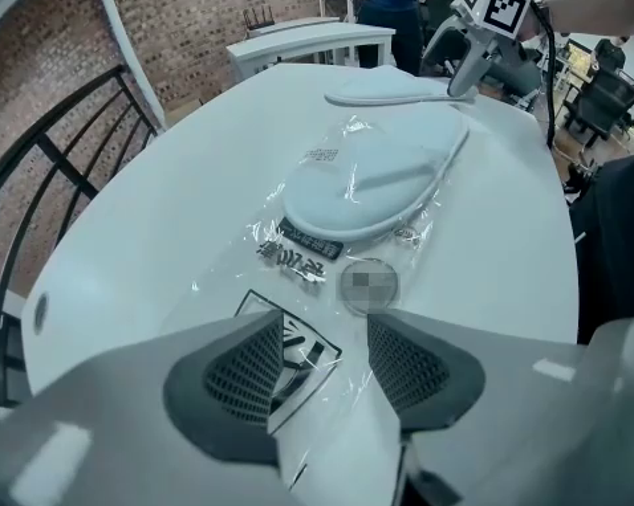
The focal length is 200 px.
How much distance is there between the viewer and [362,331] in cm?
12.5

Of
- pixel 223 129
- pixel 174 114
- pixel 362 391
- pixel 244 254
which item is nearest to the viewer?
pixel 362 391

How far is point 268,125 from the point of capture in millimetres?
239

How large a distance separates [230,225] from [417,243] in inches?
6.20

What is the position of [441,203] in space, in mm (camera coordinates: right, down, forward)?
(109, -40, 155)

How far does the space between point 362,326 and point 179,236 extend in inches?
6.99

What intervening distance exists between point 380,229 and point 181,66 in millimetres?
2551

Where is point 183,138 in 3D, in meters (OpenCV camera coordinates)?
(-0.218, -0.174, 0.258)

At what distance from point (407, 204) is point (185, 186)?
0.787 feet

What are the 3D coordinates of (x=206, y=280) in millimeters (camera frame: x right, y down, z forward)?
(-88, 24, 153)

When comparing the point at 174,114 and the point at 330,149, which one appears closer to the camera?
the point at 330,149

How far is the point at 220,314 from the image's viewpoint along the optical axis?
0.141 m

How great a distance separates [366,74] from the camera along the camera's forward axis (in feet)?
0.907

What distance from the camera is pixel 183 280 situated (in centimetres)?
15.5

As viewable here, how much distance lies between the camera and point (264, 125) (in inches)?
9.43

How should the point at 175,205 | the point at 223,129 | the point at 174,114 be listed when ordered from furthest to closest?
the point at 174,114 → the point at 223,129 → the point at 175,205

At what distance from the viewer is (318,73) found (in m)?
0.310

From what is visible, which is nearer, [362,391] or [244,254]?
[362,391]

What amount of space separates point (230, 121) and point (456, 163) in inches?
12.65

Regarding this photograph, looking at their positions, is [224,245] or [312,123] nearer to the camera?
[224,245]

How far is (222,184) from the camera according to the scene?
0.197 metres

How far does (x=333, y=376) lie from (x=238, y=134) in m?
0.291

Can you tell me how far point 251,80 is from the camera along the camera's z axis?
336mm
